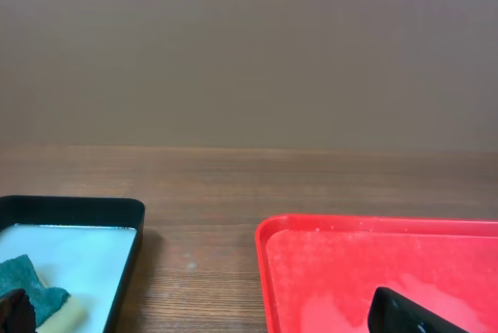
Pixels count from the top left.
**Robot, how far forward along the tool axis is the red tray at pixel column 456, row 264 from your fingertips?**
20.8 cm

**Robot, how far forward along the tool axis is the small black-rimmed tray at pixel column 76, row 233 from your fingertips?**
25.6 cm

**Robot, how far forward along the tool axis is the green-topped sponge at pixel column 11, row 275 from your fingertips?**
16.0 cm

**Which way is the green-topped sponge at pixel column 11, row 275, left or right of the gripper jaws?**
Left

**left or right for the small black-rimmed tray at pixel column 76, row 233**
Left

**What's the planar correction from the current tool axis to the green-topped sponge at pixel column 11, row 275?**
Left 16.8 cm; down 12.7 cm

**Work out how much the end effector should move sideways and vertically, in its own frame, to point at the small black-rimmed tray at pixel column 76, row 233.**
Left 14.7 cm; down 14.8 cm

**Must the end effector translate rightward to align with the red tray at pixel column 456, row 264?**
Yes

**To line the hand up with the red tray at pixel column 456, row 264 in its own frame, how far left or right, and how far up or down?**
Right 26.6 cm; down 15.3 cm

